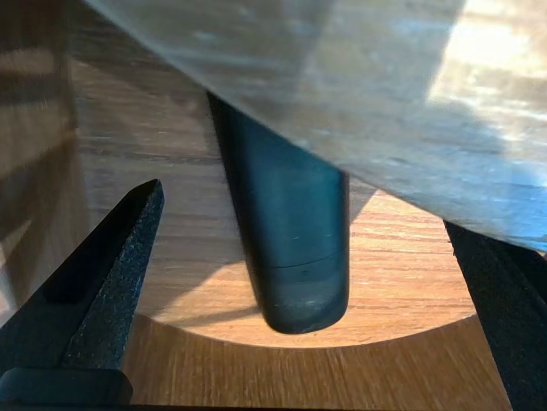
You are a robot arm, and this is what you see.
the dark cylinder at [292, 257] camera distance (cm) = 15
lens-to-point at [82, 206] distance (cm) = 15
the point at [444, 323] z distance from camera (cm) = 23
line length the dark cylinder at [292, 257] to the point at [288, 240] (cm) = 1
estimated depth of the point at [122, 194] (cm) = 15
